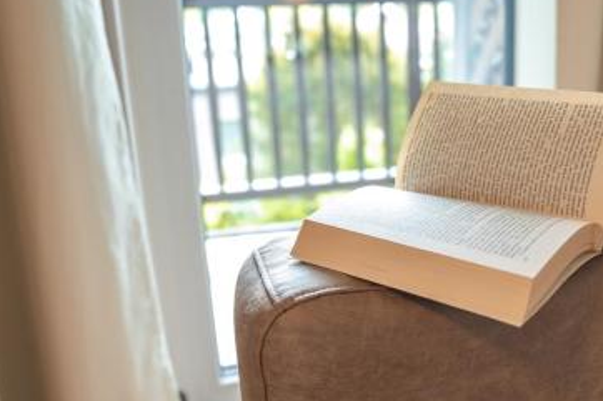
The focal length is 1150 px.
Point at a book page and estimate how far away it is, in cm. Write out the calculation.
Pixel: (455, 227)
Edges: (318, 210), (592, 240)
Size in the image = √((592 - 318)² + (240 - 210)²) = 276 px
True size ≈ 19.4 cm
Depth = focal length × true size / size in the image = 1150 × 19.4 / 276 = 80.8 cm
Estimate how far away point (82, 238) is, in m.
1.119
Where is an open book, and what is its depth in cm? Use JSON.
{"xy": [490, 198], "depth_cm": 85.7}
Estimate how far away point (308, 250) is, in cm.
83.2
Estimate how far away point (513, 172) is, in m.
0.847
